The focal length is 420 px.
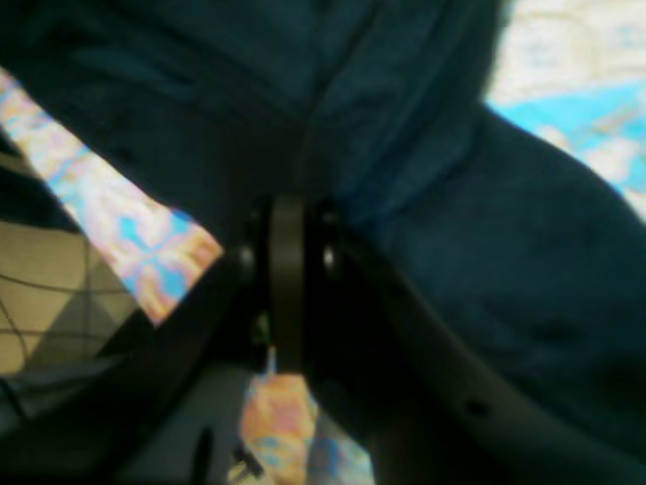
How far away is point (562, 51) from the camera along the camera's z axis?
17.3cm

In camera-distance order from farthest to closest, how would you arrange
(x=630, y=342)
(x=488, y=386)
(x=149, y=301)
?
(x=149, y=301) → (x=630, y=342) → (x=488, y=386)

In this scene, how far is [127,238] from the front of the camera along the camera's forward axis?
8.47 inches

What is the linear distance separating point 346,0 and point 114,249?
0.552 feet

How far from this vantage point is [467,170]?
163 millimetres

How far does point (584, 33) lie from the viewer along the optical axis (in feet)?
0.554

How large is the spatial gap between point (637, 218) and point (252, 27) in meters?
0.177

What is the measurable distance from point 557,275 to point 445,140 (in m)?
0.064

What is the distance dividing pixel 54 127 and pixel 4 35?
6.7cm

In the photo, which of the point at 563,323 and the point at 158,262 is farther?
the point at 158,262

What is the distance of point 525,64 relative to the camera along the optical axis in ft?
0.577

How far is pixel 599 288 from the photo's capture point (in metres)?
0.147

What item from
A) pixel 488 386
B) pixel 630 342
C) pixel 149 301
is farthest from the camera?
pixel 149 301

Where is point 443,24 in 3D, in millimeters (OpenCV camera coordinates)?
(47, -86, 170)

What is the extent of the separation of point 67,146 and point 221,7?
4.83 inches

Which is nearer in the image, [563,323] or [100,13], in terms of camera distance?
[563,323]

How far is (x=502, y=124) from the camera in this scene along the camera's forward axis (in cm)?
16.9

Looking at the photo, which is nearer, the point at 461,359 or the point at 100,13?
the point at 461,359

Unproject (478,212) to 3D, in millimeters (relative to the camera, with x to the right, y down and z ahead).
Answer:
(59, -11, 163)

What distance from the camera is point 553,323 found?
15.1 cm

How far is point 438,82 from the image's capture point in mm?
164

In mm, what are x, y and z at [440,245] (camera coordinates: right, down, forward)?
(46, 1, 166)

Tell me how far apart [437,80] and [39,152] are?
0.232m
